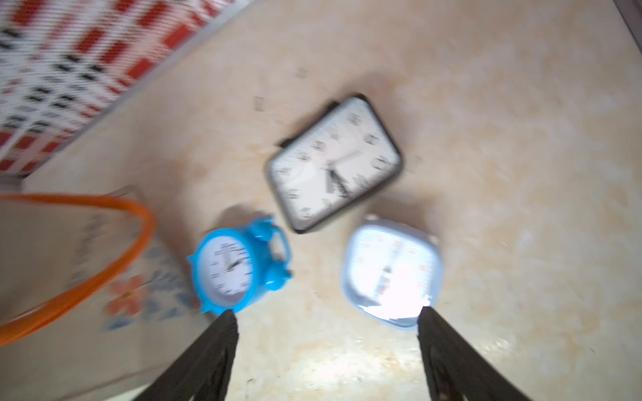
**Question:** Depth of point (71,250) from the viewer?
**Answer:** 22.5 centimetres

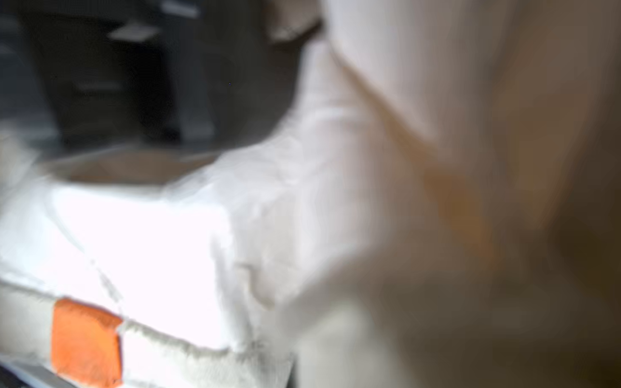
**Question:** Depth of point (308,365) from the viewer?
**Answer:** 7.7 centimetres

